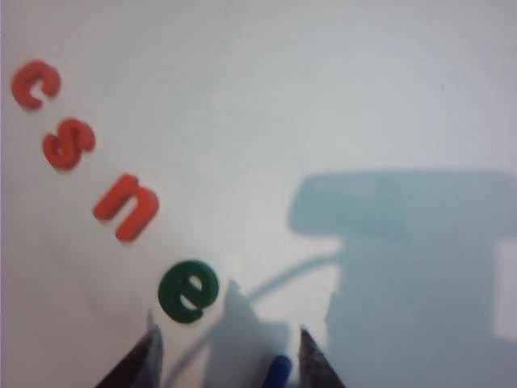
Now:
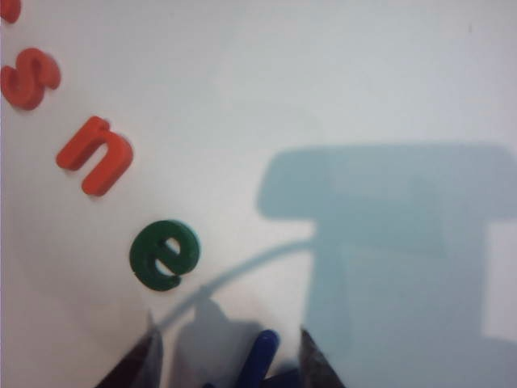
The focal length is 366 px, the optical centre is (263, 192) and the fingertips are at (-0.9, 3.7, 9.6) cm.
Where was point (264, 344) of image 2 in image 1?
[278, 369]
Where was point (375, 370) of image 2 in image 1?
out of view
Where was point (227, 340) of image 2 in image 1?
[245, 367]
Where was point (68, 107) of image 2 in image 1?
[102, 166]
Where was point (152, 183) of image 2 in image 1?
[176, 228]
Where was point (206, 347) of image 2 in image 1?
[226, 373]
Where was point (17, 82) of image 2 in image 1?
[58, 147]
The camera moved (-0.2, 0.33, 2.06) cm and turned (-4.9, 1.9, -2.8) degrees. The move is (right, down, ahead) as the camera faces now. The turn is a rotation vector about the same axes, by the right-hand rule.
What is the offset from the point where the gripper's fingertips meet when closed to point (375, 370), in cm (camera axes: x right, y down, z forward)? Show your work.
Match in image 1: out of view, so can't triangulate
Depth ≈ 11.6 cm
Right of the camera = (x - centre x) × depth / focal length = (375 - 263) × 11.6 / 366 = 3.5 cm
Down from the camera = (y - centre y) × depth / focal length = (370 - 192) × 11.6 / 366 = 5.6 cm
Offset = (right, down, depth) - fingertips = (3.5, 5.6, 11.6) - (-0.9, 3.7, 9.6) = (4.4, 1.9, 2.0) cm
Would closing now pinch that exact spot? no
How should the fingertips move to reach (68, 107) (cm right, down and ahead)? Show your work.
Match in image 1: (102, 166)
Lens distortion: small
Corrected for the turn = (102, 166) rotated by (4.9, -1.9, 2.8) degrees = (88, 125)
Shift in x = 88 - 68 = 20 px
Pixels from centre = 88 - 263 = -175 px
Depth = (focal length × move right - pixels from centre × move ahead) / shift = (366 × (-0.2) - (-175) × 2.06) / 20 = (-73.2 - (-360.5)) / 20 = 287.3 / 20 = 14.4 cm
Right of the camera = (x - centre x) × depth / focal length = (68 - 263) × 14.4 / 366 = -7.7 cm
Down from the camera = (y - centre y) × depth / focal length = (107 - 192) × 14.4 / 366 = -3.3 cm
Offset = (right, down, depth) - fingertips = (-7.7, -3.3, 14.4) - (-0.9, 3.7, 9.6) = (-6.8, -7.0, 4.8) cm
Would closing now pinch that exact spot? no
